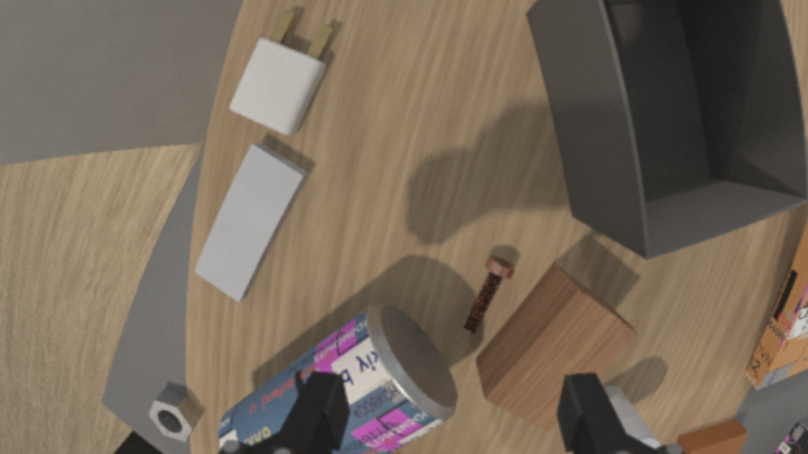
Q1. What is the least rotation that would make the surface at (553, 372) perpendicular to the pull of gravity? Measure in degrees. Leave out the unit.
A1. 0

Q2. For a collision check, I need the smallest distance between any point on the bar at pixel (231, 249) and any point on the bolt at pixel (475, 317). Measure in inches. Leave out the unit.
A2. 3.9

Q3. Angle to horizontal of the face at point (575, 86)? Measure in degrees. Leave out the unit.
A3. 90

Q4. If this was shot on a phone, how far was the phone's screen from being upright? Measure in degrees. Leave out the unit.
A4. 77

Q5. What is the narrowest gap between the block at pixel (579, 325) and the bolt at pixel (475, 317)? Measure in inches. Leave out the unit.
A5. 0.5

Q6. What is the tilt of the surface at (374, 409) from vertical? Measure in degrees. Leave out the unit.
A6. 81

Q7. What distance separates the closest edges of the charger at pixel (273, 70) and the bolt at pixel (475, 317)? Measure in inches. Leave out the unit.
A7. 4.5

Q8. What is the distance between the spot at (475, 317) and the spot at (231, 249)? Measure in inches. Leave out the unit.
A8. 5.2

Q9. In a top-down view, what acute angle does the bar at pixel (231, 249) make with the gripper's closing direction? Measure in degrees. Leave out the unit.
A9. 57

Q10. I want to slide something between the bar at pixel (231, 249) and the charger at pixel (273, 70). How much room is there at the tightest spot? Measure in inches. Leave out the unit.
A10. 0.4

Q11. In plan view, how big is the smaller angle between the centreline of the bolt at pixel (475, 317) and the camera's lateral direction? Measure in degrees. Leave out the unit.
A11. 67

